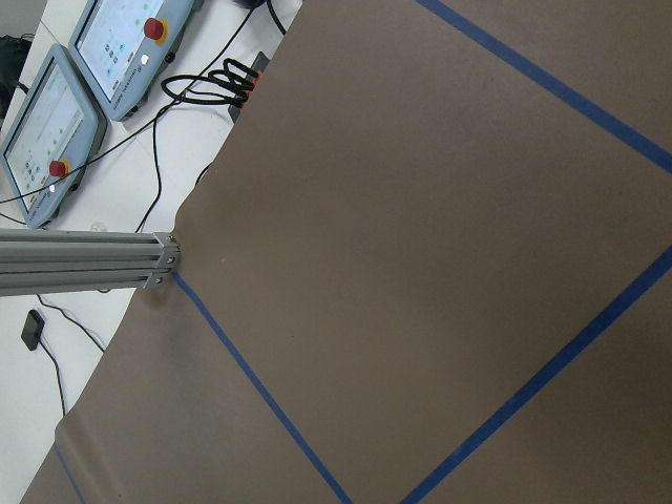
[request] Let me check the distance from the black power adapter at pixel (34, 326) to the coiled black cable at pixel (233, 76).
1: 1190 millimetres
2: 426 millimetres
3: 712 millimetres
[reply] 3
